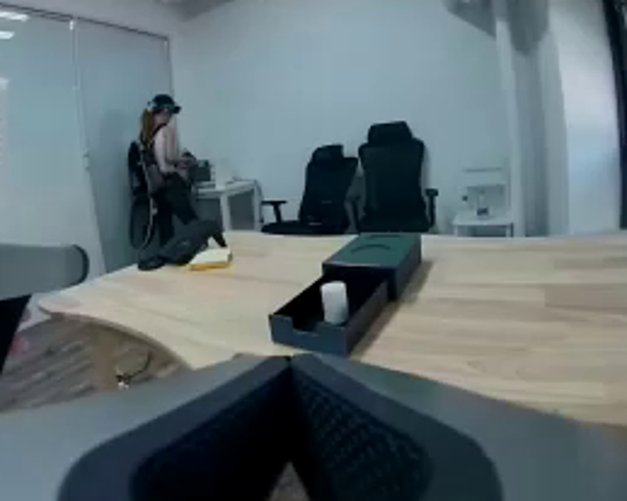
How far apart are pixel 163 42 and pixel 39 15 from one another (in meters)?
1.326

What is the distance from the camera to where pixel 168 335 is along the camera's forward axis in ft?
2.130

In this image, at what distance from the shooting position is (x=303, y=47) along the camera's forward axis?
9.543ft

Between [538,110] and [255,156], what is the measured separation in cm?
246.4

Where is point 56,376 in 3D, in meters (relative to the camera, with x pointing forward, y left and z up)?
(1.935, 1.523, -0.819)

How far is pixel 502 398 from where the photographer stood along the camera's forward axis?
0.394m

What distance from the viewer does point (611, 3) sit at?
1.149 meters

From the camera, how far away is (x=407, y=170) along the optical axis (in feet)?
9.056

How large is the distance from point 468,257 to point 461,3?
253.0cm

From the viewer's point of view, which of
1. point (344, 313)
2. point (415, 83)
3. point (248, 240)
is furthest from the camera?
point (415, 83)

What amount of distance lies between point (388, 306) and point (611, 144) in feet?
5.073

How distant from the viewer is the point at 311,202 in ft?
9.881

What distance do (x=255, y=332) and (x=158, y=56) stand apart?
3.602m

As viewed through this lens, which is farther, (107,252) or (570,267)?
(107,252)

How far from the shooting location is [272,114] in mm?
3207

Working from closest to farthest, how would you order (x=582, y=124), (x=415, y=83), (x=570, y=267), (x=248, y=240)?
(x=570, y=267)
(x=248, y=240)
(x=582, y=124)
(x=415, y=83)

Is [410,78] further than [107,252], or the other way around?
[107,252]

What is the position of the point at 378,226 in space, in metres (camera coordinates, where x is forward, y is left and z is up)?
(2.605, -0.468, 0.167)

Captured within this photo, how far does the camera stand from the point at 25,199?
231.1 centimetres

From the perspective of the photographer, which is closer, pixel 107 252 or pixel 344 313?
pixel 344 313

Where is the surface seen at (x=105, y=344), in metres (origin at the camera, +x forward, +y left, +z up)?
(0.841, 0.511, -0.250)

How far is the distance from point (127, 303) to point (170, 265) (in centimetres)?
28.2

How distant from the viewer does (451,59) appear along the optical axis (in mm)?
2505
